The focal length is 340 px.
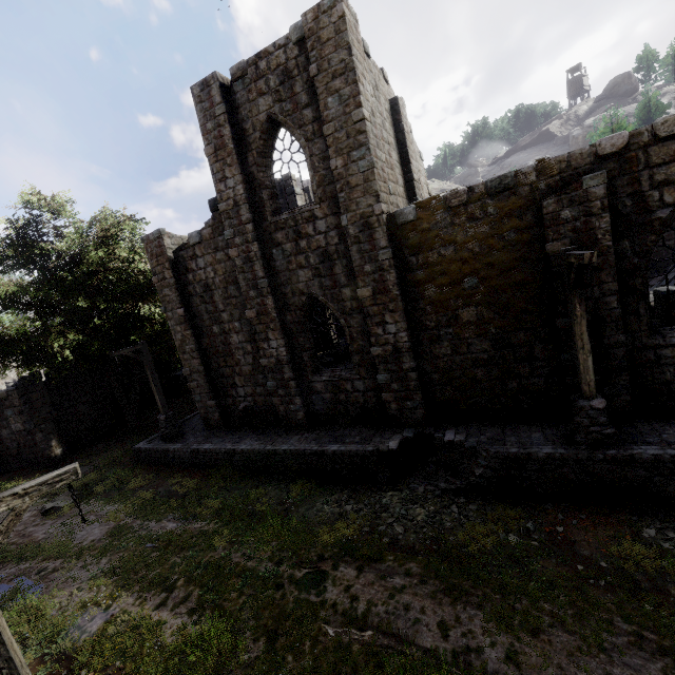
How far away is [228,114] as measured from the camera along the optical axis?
11.6 m

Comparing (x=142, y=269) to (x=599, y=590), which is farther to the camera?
(x=142, y=269)

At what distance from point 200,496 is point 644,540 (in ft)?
40.6

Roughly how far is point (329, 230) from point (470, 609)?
10322mm

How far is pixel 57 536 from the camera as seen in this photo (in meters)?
11.4

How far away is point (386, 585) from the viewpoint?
23.3ft

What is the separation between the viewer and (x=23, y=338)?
1530 centimetres

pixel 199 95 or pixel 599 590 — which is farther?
pixel 199 95

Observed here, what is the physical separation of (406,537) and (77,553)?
992cm

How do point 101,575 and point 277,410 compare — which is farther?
point 277,410

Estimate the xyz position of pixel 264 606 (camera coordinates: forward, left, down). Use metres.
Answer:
(7.26, 1.58, 5.80)

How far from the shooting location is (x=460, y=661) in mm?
5551

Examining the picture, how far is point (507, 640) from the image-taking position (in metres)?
5.68

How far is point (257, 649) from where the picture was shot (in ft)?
20.7

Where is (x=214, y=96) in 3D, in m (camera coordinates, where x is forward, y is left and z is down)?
(11.52, 4.19, -8.22)

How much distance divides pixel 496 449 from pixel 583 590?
3.15 m

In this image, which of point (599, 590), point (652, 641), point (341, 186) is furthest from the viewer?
point (341, 186)

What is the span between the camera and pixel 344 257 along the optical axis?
11.2 metres

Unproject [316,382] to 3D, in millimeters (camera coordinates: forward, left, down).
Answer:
(12914, 787, 1715)

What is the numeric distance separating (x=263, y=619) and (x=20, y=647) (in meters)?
5.62

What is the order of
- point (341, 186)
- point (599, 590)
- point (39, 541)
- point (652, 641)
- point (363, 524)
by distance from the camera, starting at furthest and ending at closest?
point (39, 541), point (341, 186), point (363, 524), point (599, 590), point (652, 641)

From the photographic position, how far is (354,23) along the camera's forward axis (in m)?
9.91

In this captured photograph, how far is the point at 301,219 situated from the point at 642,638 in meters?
12.3
